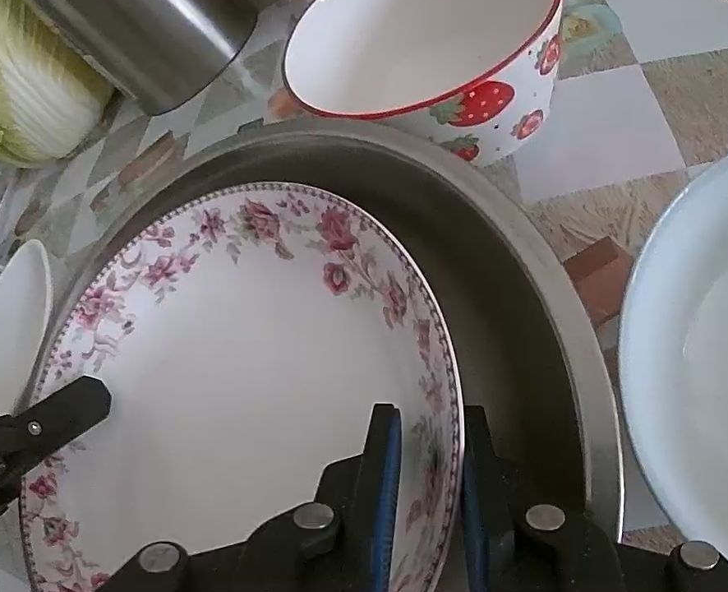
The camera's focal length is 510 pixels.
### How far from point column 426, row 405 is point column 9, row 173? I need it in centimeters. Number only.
60.0

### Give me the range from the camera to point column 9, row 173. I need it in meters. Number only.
0.486

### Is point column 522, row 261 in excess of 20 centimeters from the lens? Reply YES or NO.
NO.

